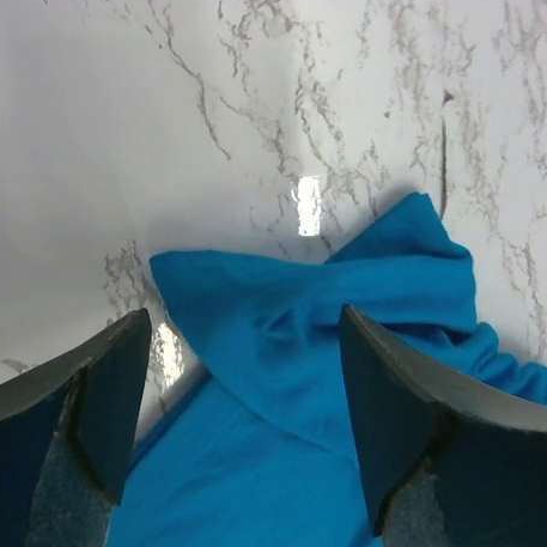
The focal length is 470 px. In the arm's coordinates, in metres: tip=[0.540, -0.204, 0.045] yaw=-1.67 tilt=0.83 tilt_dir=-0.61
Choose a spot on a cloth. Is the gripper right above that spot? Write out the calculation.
Cloth: pixel (255, 466)
Where the gripper would land: (215, 305)
Offset right in the picture: about 0.022 m
Offset up in the picture: about -0.077 m
Picture right, in the arm's axes = (cos(yaw), sin(yaw)) = (cos(-1.67), sin(-1.67)) = (-0.099, -0.995)
Picture up, in the arm's axes = (-sin(yaw), cos(yaw)) = (0.995, -0.099)
Move = offset right * picture right + offset up * picture up = 0.022 * (-0.099, -0.995) + (-0.077) * (0.995, -0.099) = (-0.079, -0.014) m
Goal = tip + move = (0.540, -0.204) + (-0.079, -0.014) = (0.461, -0.218) m
Distance to move = sqrt((-0.079)^2 + (-0.014)^2) = 0.080 m
Lined up (within 0.02 m)? 0.080 >= 0.02, so no
